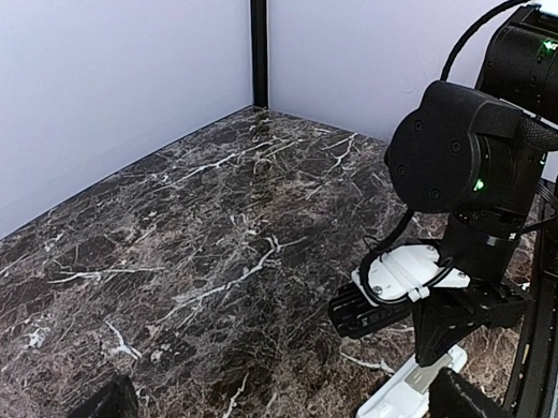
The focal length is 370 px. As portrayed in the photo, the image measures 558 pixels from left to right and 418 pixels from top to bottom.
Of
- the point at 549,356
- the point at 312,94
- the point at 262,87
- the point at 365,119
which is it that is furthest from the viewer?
the point at 262,87

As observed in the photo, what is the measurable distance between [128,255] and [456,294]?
0.411 metres

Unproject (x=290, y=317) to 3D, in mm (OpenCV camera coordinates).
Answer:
(13, 120, 396)

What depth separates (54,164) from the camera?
1.870ft

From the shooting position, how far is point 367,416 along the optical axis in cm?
28.1

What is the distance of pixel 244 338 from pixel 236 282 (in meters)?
0.082

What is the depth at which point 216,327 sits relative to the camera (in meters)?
0.384

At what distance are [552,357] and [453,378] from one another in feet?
1.249

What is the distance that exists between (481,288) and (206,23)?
76.4 centimetres

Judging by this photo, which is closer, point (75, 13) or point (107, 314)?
point (107, 314)

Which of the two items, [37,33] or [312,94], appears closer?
[37,33]

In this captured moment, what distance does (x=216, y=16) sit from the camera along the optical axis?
29.92 inches

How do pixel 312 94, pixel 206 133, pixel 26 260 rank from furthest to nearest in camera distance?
1. pixel 312 94
2. pixel 206 133
3. pixel 26 260

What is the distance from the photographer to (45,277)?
0.434 metres

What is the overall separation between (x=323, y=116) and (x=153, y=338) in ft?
2.312

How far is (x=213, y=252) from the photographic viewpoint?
1.584 feet

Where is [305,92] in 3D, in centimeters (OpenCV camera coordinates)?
(6.8, -29.8, 91.1)

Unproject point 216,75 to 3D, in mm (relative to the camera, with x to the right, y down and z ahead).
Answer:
(-150, -318, 831)

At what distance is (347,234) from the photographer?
511 millimetres

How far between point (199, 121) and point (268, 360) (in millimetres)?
632

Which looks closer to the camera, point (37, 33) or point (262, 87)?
point (37, 33)

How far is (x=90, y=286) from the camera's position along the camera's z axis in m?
0.425

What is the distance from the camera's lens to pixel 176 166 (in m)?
0.672
